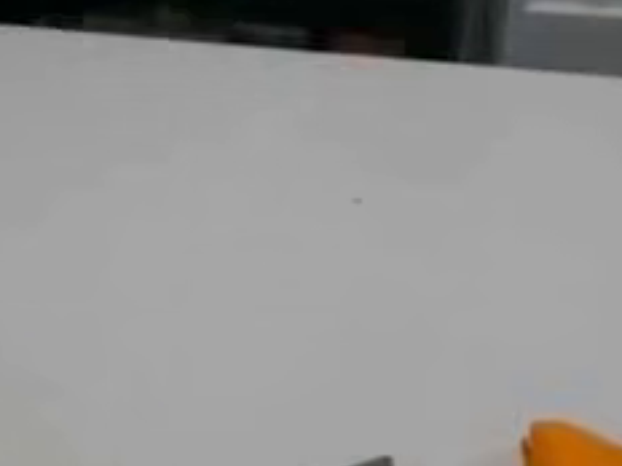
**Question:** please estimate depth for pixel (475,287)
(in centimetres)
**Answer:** 28.6 centimetres

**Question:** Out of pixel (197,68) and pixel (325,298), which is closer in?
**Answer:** pixel (325,298)

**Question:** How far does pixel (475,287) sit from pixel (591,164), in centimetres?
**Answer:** 9.8 centimetres

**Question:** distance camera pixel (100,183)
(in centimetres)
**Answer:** 33.7 centimetres

